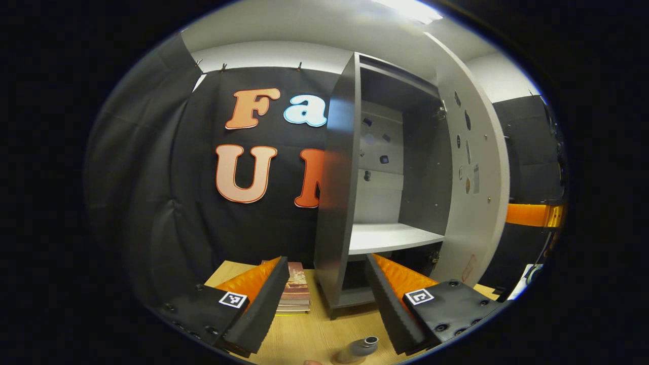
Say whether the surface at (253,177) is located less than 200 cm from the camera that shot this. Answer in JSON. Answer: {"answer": true}
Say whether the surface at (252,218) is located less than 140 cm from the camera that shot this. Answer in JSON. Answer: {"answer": true}
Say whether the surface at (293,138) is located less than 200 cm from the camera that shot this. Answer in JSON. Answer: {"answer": true}
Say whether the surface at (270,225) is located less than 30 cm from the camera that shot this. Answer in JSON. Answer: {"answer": false}
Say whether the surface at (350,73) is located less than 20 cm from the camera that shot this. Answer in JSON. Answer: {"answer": false}
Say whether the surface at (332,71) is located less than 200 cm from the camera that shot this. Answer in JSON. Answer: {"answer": true}
